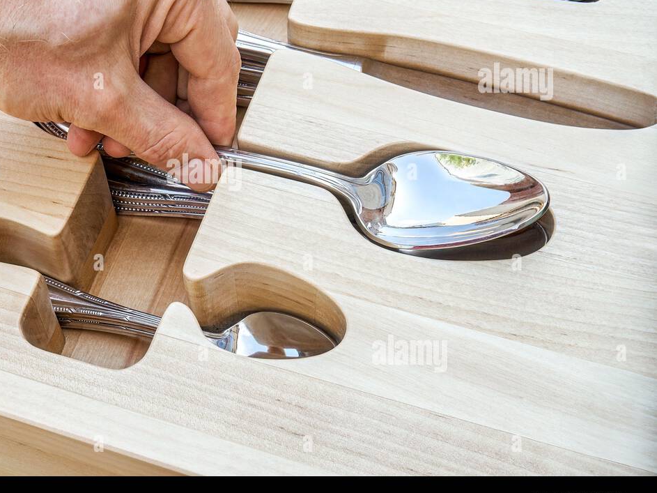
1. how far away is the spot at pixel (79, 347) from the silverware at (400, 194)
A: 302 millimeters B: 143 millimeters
B
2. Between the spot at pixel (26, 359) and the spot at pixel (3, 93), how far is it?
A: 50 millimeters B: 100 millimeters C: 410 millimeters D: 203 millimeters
B
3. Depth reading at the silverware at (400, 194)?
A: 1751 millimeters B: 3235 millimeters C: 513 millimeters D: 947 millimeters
C
